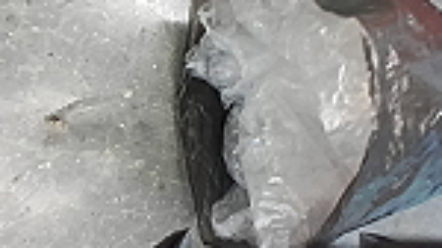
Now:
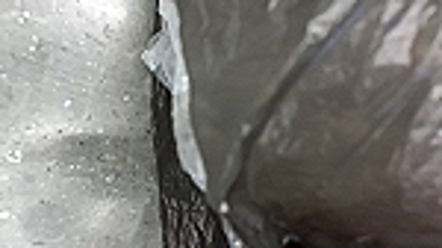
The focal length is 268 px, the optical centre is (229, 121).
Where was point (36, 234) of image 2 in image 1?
[136, 138]
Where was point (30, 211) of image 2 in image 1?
[133, 125]
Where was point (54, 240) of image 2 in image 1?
[144, 143]
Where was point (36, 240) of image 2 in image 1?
[136, 142]
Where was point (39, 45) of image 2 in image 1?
[141, 31]
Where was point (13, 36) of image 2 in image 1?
[128, 25]
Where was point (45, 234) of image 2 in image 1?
[140, 139]
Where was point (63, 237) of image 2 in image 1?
[149, 142]
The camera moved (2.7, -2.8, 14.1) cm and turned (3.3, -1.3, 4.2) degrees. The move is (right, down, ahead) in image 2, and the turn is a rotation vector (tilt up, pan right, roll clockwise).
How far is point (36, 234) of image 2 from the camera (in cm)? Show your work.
Same point in image 1: (136, 138)
Lens distortion: small
Corrected for the turn = (136, 138) rotated by (-3.3, 1.3, -4.2) degrees = (144, 160)
Shift in x = 144 - 36 = 108 px
Pixels from centre = 144 - 229 = -85 px
Depth = (focal length * move right - pixels from centre * move ahead) / shift = (268 * 2.7 - (-85) * 14.1) / 108 = (723.6 - (-1198.5)) / 108 = 1922.1 / 108 = 17.8 cm
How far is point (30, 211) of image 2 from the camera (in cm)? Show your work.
Same point in image 1: (133, 125)
Lens distortion: small
Corrected for the turn = (133, 125) rotated by (-3.3, 1.3, -4.2) degrees = (141, 147)
Shift in x = 141 - 30 = 111 px
Pixels from centre = 141 - 229 = -88 px
Depth = (focal length * move right - pixels from centre * move ahead) / shift = (268 * 2.7 - (-88) * 14.1) / 111 = (723.6 - (-1240.8)) / 111 = 1964.4 / 111 = 17.7 cm
